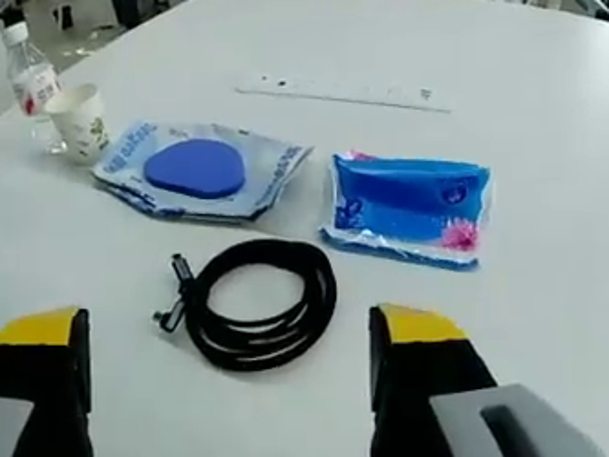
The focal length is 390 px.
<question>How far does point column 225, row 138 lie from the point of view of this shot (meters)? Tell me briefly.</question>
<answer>Point column 225, row 138 has a depth from the camera of 0.392 meters.</answer>
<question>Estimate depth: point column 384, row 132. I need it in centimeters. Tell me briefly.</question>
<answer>The range from the camera to point column 384, row 132 is 40.2 centimeters.</answer>
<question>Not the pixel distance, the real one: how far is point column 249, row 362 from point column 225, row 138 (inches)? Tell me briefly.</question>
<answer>The distance of point column 249, row 362 from point column 225, row 138 is about 9.7 inches.</answer>
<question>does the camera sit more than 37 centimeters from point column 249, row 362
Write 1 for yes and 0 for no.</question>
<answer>0</answer>
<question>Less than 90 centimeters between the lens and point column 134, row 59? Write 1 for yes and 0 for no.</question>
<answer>1</answer>
